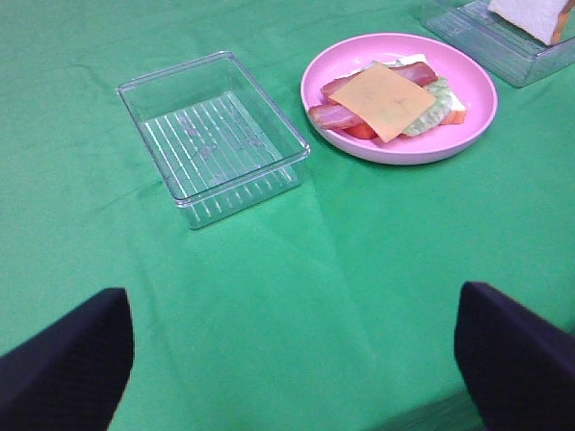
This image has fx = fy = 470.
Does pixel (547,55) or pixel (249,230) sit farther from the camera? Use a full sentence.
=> Of pixel (547,55) and pixel (249,230), the more distant from the viewpoint is pixel (547,55).
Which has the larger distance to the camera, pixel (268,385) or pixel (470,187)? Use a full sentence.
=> When pixel (268,385) and pixel (470,187) are compared by camera distance, the farther is pixel (470,187).
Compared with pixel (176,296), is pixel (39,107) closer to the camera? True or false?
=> false
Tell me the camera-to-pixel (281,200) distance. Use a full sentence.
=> Pixel (281,200) lies at roughly 46.0 cm from the camera.
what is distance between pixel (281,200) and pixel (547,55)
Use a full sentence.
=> As the crow flies, pixel (281,200) to pixel (547,55) is 35.3 cm.
